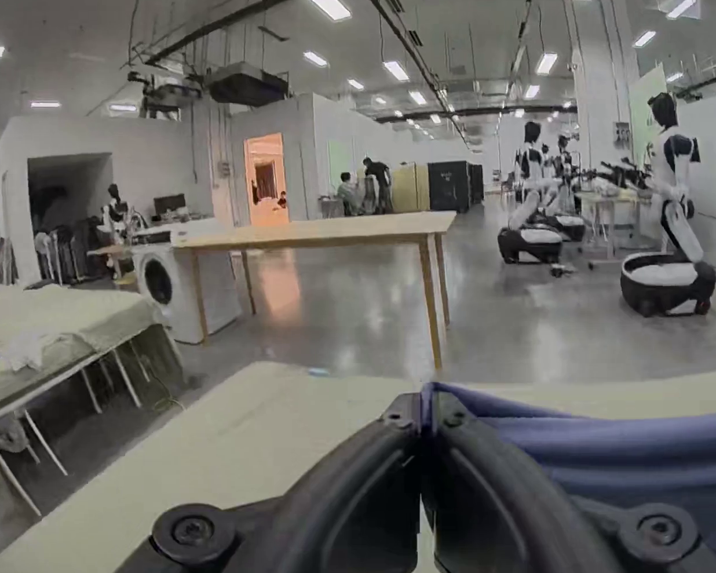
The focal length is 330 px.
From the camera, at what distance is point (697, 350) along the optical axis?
1122 millimetres

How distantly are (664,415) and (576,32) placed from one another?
6.206 m

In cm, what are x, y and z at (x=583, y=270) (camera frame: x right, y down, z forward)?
(218.1, -11.9, 268.8)

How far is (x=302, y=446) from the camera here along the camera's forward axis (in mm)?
644

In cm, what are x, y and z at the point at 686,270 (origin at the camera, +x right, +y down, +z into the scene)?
(211.0, -4.4, 139.6)

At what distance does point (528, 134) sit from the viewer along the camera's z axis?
2.891m

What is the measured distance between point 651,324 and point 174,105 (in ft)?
28.672

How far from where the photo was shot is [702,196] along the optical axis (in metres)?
1.925

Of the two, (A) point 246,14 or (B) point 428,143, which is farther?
(B) point 428,143

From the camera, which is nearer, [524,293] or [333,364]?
[333,364]

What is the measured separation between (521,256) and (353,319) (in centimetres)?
199.0

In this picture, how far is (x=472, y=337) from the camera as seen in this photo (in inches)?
77.69

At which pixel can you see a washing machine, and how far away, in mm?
(160, 287), 2257 mm

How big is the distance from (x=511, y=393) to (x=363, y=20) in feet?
25.769

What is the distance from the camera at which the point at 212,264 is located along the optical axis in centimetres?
237.6

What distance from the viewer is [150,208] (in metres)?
6.127

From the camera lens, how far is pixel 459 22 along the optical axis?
5797 mm

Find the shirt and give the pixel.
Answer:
(708,457)

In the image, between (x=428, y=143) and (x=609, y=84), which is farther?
(x=428, y=143)
